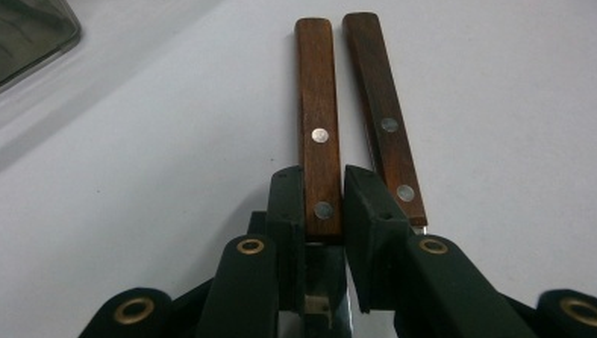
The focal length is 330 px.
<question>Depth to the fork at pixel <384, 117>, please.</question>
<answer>It's about 12 centimetres away.</answer>
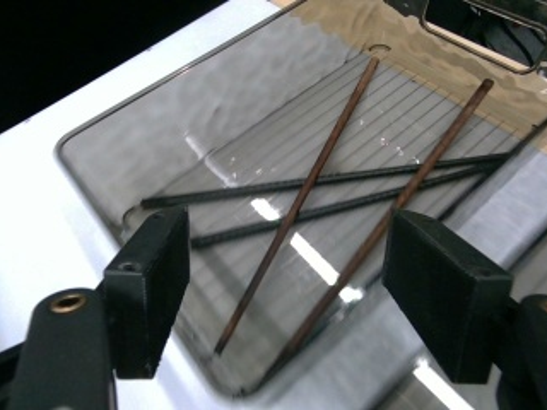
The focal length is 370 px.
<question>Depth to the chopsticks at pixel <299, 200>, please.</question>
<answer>It's about 24 centimetres away.</answer>
